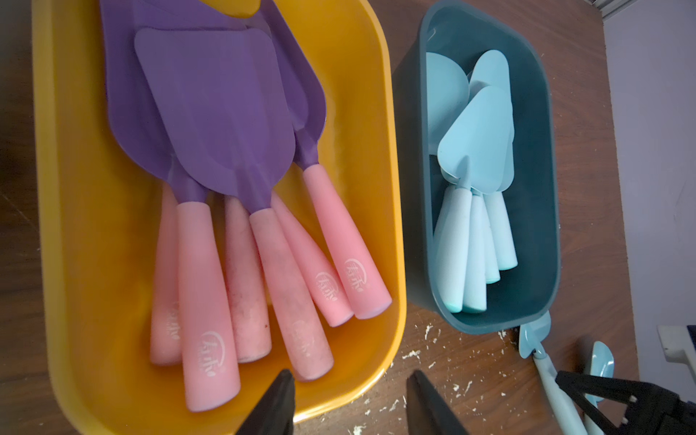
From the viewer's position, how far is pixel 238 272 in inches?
5.74

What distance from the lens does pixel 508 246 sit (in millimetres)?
248

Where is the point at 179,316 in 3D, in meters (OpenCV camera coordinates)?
(-0.089, 0.045, 0.129)

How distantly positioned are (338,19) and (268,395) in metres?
0.207

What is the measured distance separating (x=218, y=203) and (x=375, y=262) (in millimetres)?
119

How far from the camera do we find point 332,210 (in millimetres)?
163

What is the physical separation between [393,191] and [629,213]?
582mm

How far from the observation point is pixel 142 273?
0.495 feet

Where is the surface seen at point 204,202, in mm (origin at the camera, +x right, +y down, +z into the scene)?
(-84, -13, 143)

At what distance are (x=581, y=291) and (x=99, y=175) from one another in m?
0.572

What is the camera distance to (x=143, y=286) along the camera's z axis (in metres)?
0.150

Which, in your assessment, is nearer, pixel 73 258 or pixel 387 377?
pixel 73 258

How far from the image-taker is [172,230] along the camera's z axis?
0.139m

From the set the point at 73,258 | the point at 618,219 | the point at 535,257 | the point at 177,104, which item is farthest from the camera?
the point at 618,219

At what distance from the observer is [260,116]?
15.8cm

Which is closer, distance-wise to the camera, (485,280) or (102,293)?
(102,293)

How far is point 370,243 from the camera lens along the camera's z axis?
18.1 cm

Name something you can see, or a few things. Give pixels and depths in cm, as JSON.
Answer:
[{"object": "yellow storage box", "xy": [392, 189], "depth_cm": 16.0}]
